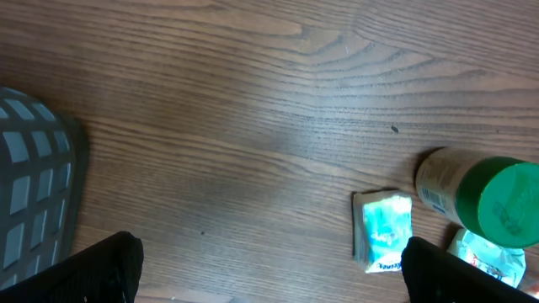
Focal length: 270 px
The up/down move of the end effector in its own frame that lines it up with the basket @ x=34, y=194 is 0.032 m down.
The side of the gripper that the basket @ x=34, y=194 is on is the left.
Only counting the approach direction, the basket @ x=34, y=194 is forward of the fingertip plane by 0.078 m.
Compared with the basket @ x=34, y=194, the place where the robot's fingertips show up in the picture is lower.
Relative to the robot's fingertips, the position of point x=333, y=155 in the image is higher.
